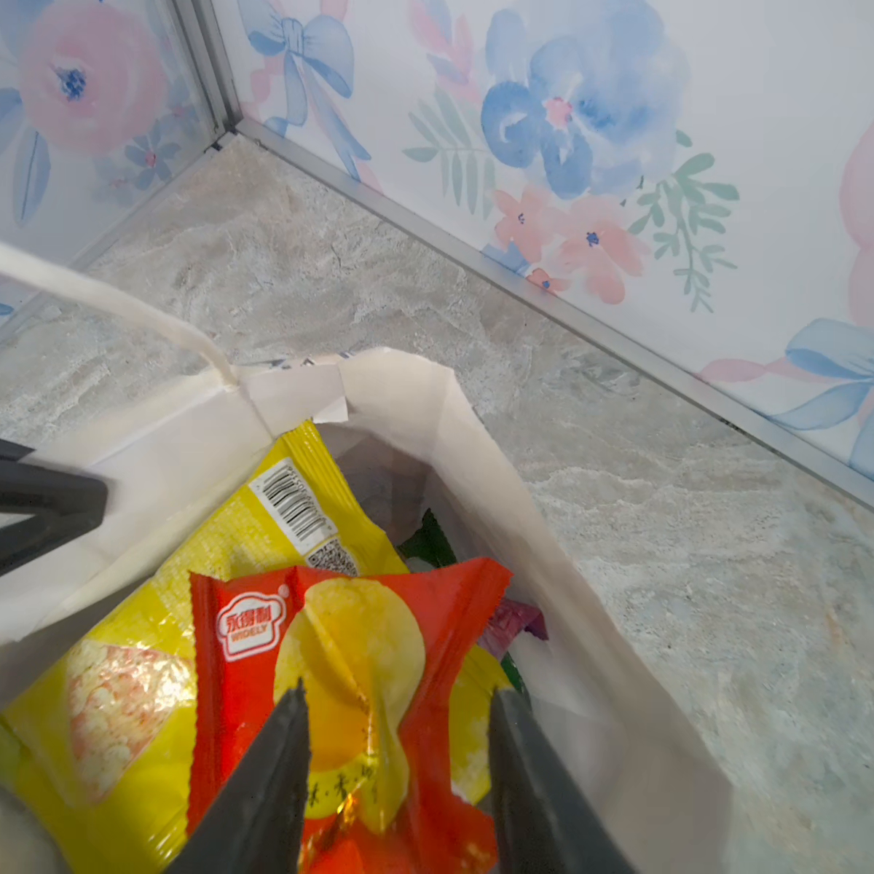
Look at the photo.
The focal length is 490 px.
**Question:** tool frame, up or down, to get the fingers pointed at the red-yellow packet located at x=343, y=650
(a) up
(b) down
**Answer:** (b)

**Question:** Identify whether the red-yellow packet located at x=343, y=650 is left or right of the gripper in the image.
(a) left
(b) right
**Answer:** (a)

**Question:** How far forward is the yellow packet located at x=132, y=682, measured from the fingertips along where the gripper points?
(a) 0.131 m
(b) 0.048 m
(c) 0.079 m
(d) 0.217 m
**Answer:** (b)

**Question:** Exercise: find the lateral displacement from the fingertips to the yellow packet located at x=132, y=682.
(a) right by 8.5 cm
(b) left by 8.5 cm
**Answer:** (b)

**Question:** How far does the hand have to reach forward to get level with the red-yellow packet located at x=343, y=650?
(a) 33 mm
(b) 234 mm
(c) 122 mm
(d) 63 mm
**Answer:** (a)

